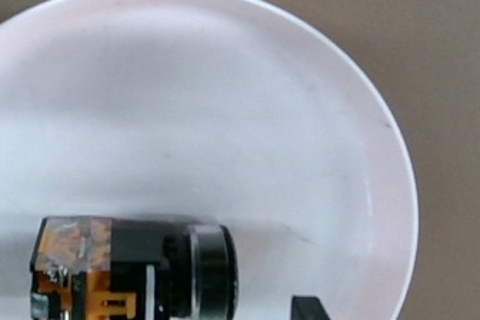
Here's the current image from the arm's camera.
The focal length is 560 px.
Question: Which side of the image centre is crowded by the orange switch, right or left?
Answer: Left.

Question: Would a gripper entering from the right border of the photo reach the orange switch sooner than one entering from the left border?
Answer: No.

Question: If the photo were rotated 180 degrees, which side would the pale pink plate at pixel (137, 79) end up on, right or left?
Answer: Right.

